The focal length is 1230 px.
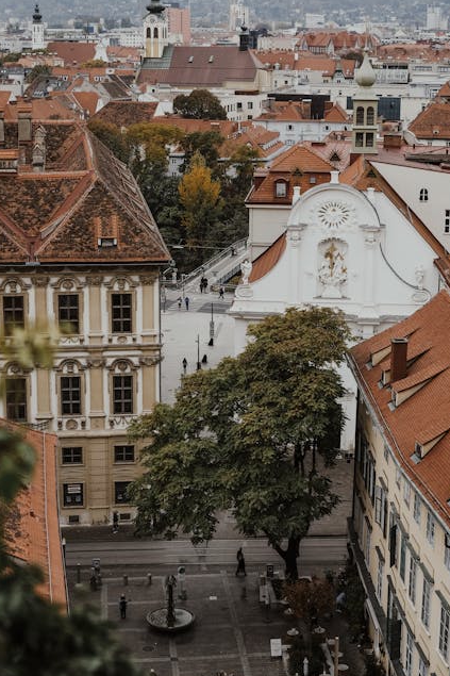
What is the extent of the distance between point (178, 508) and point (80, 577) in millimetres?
6644

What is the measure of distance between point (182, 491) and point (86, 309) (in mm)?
10368

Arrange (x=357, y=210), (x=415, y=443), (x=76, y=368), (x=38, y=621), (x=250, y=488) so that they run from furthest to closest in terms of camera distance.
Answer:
(x=357, y=210) > (x=76, y=368) > (x=250, y=488) > (x=415, y=443) > (x=38, y=621)

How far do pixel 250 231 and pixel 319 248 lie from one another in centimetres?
1508

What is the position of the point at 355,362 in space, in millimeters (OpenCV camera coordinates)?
(4973, 930, 46566)

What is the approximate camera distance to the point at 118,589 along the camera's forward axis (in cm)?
4619

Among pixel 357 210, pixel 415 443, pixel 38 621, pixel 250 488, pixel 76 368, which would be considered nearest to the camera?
pixel 38 621

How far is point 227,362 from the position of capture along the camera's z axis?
150 feet

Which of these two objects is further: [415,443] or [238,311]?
[238,311]

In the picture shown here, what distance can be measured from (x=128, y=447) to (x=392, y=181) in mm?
25862

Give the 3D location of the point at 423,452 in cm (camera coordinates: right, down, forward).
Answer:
(557, 322, 3428)

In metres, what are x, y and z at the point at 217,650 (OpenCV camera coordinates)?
(-0.25, 10.60, 41.45)

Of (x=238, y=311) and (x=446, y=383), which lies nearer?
(x=446, y=383)

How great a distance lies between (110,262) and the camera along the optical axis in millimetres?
49154

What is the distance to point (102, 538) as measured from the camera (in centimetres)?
5109

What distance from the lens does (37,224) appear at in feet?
165

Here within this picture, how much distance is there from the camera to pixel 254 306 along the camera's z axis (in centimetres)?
6298

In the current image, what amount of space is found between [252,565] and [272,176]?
33568mm

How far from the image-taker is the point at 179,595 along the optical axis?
45.6 metres

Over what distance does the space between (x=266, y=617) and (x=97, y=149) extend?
1145 inches

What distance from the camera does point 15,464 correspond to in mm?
11040

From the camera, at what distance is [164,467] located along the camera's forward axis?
142ft

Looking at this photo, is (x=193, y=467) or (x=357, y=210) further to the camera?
(x=357, y=210)
